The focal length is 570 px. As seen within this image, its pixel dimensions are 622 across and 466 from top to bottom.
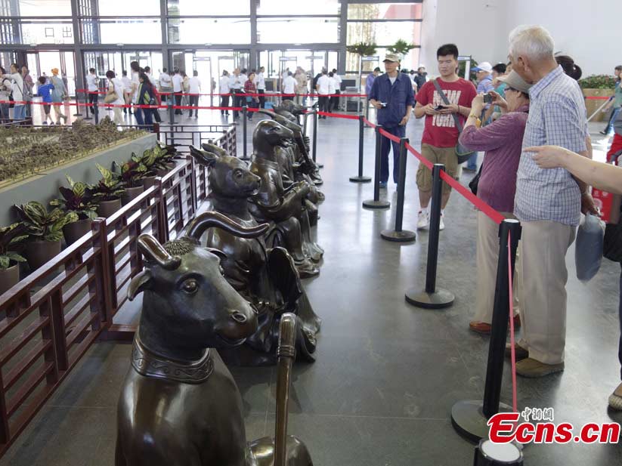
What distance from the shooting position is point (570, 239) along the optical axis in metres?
3.17

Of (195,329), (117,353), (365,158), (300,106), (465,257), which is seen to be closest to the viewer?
(195,329)

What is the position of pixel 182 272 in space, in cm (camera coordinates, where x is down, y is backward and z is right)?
(11, -152, -35)

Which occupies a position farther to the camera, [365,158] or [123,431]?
[365,158]

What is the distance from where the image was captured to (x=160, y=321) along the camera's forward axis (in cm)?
153

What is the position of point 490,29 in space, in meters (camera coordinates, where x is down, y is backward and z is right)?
(-9.37, -26.07, 8.25)

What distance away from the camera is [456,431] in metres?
2.88

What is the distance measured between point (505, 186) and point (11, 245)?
397 cm

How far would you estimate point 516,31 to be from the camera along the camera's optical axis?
2994 mm

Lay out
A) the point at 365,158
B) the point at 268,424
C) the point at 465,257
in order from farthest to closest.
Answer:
1. the point at 365,158
2. the point at 465,257
3. the point at 268,424

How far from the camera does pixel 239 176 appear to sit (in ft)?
10.8

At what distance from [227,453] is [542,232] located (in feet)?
7.28

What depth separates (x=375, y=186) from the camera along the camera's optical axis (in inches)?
301

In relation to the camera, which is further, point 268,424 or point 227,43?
point 227,43

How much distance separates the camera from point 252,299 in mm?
3405

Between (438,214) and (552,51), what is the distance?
1514mm

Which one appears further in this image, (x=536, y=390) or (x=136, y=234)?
(x=136, y=234)

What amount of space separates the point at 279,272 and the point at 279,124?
1.47 metres

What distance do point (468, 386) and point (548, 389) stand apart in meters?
0.45

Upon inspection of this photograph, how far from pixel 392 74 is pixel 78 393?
20.0 ft

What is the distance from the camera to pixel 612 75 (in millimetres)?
20293

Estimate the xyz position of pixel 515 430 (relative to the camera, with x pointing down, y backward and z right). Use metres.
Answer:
(0.79, -2.28, 0.82)

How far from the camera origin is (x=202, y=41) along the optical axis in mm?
25770
